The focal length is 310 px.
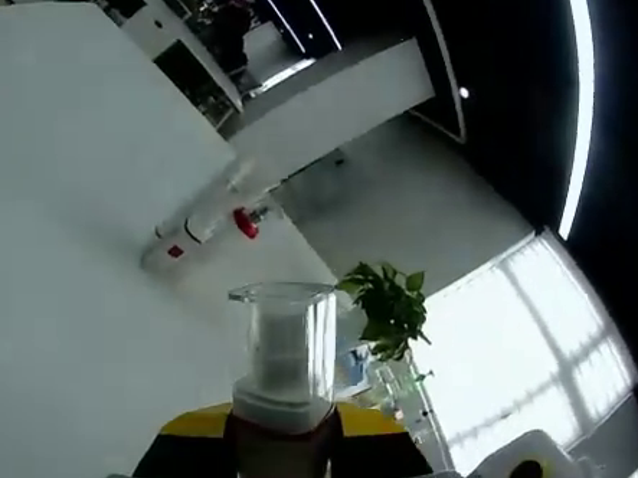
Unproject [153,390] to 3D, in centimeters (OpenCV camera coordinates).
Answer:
(-15.4, 14.3, 23.1)

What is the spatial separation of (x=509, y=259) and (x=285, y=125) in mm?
2350

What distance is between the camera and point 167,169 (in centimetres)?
51.0

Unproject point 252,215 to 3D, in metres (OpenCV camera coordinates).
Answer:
(-0.078, -0.029, 0.355)

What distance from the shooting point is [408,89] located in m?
2.699

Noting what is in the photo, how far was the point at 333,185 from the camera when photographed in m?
3.609

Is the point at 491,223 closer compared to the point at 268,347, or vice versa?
the point at 268,347

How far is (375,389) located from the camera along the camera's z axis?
735 millimetres

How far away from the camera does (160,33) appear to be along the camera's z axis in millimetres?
1540

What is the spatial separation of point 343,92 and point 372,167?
45.15 inches

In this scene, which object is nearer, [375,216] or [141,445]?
[141,445]

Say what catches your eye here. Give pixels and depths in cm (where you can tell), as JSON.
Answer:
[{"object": "table", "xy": [20, 334], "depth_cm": 13.1}, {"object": "roll", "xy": [524, 475]}, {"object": "potted plant", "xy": [388, 304], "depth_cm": 102.2}, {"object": "frosted bottle", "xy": [282, 349], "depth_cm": 8.0}]

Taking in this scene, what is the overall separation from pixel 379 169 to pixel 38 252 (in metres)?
3.543

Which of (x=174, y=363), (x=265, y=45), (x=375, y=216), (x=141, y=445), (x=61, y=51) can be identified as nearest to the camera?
(x=141, y=445)

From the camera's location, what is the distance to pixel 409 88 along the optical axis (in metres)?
2.692

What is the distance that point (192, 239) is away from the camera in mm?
312

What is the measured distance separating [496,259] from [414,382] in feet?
5.632

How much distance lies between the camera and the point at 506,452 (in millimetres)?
114
